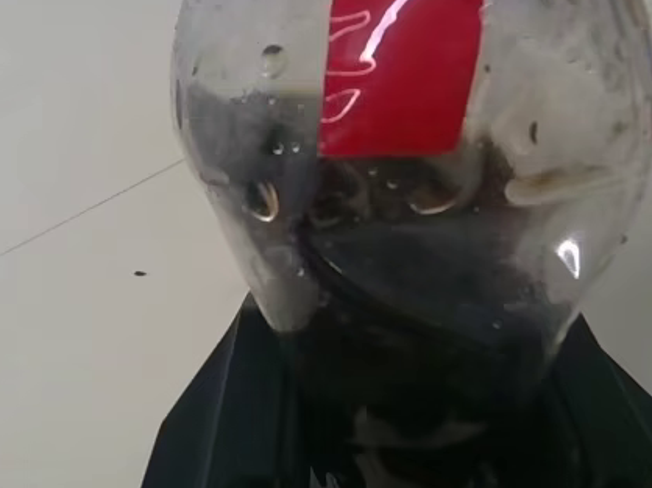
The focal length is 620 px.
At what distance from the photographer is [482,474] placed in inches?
2.67

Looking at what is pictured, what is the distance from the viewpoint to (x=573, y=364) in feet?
0.221

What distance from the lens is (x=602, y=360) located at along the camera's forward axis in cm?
6.8

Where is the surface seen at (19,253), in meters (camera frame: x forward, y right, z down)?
(0.218, -0.107, 0.003)

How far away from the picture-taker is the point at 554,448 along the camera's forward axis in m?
0.062

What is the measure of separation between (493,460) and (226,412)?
29 mm

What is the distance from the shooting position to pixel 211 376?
6.8cm

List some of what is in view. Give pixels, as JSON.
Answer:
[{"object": "small bottle", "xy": [412, 150]}]

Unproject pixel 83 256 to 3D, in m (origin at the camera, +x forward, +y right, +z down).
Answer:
(0.214, -0.083, 0.004)

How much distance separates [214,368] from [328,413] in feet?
0.045

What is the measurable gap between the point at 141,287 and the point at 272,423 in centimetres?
14.8

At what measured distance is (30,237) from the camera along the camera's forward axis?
22.5cm

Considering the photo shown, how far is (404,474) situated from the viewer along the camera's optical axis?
6.7cm

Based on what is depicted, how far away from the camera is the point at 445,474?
67mm
